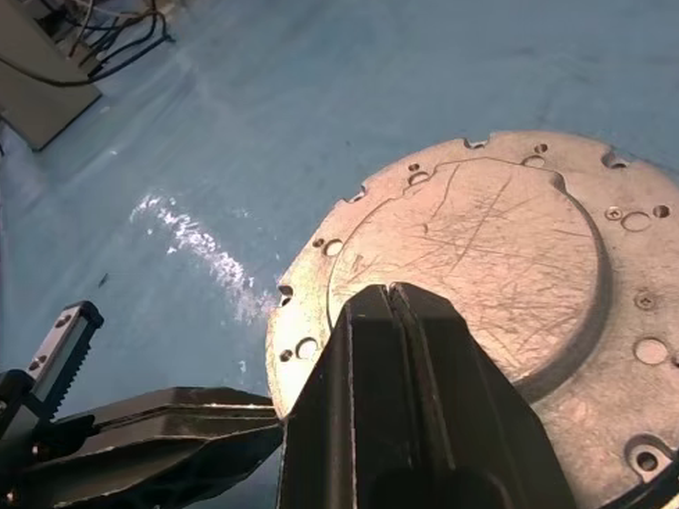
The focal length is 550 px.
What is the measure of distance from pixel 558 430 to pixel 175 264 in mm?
236

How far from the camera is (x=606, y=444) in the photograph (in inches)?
3.37

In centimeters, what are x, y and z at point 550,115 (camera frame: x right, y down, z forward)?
(8.3, -5.4, 21.5)

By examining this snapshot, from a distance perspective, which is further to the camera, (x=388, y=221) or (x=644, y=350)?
(x=388, y=221)

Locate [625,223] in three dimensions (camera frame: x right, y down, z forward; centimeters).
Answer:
(5.4, -0.6, 10.4)

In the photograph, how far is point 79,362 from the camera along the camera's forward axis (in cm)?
17.2

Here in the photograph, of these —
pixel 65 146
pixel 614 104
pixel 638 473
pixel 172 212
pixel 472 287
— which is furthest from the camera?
pixel 65 146

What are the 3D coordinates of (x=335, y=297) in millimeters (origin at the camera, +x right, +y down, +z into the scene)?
(-1, 9, 114)

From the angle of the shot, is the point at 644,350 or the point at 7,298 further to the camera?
the point at 7,298

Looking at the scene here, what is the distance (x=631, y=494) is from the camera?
8.1 centimetres

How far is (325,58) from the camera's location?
14.40 inches

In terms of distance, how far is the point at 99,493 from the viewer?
0.126 meters

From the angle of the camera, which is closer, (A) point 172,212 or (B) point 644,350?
(B) point 644,350

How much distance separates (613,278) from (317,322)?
0.056 metres

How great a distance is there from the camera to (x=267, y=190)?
11.38 inches

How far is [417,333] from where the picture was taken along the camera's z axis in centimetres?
8.0

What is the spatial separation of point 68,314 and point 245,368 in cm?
6.6

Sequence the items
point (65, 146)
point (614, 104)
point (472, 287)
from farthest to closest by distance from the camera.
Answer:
point (65, 146) → point (614, 104) → point (472, 287)

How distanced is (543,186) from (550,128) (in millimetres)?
112

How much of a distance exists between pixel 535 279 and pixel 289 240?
159 mm

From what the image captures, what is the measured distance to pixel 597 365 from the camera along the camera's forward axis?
91 mm

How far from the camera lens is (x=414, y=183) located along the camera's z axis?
13.0 centimetres

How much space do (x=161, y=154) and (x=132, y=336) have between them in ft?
0.611
